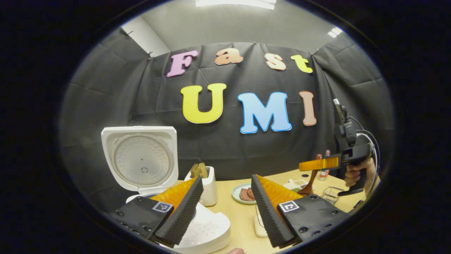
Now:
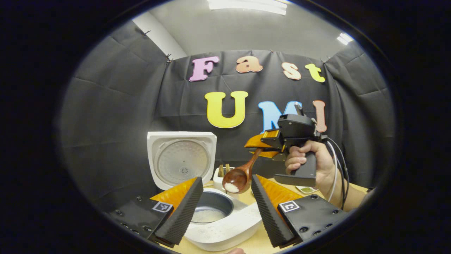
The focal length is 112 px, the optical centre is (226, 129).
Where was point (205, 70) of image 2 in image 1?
[183, 64]
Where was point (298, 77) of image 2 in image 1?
[283, 67]
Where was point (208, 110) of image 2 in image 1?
[183, 105]
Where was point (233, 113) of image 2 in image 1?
[210, 107]
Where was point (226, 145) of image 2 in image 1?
[203, 142]
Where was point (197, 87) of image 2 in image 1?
[174, 82]
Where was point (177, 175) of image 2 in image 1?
[138, 174]
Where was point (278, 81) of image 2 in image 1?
[260, 72]
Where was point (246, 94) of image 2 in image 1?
[224, 86]
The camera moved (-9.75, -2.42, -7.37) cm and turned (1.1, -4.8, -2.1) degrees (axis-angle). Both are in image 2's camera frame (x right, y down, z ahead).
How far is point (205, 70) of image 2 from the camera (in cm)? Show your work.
In image 1: (183, 64)
Lens distortion: too large to triangulate
Depth: about 94.3 cm
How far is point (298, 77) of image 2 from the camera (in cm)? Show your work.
In image 1: (283, 67)
Lens distortion: too large to triangulate
Depth: about 79.4 cm
